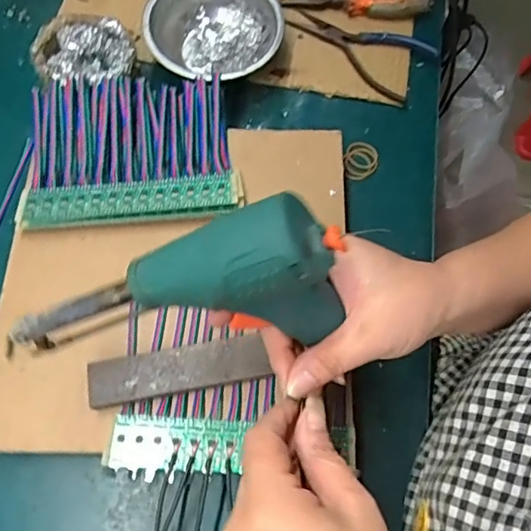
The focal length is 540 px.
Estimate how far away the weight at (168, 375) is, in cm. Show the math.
Opposite edges: (87, 387), (266, 352)
True size ≈ 12.5 cm
Apparent size = sqrt((266 - 87)^2 + (387 - 352)^2) = 182 px
Depth = focal length * true size / apparent size = 540 * 12.5 / 182 = 37.1 cm
